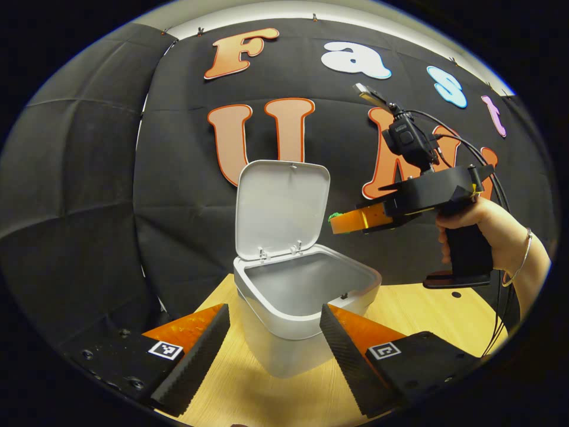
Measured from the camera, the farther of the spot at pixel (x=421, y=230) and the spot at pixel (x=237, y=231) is the spot at pixel (x=421, y=230).
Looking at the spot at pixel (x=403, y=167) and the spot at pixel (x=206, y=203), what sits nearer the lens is the spot at pixel (x=403, y=167).
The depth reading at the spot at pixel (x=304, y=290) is 480 millimetres.
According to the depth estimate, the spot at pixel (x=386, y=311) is 461 millimetres from the camera.
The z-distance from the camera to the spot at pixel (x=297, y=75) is 439 millimetres.
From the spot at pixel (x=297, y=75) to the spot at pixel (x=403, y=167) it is 456 millimetres.
